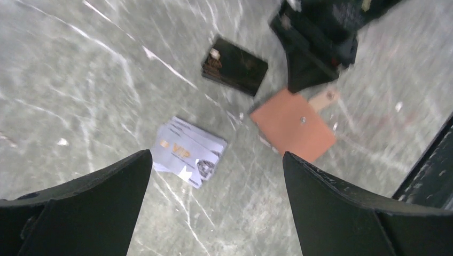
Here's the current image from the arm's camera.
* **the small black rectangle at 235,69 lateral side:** Right
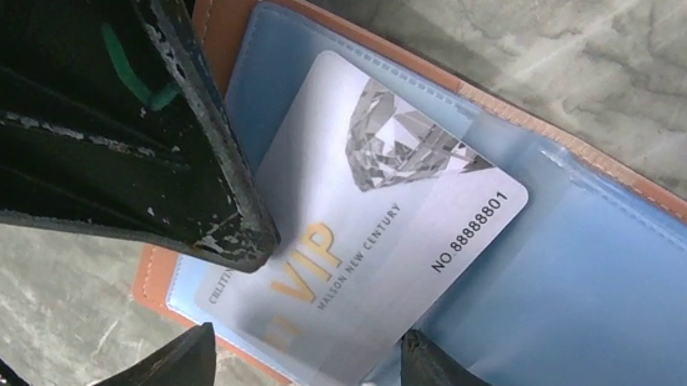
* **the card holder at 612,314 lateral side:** Right
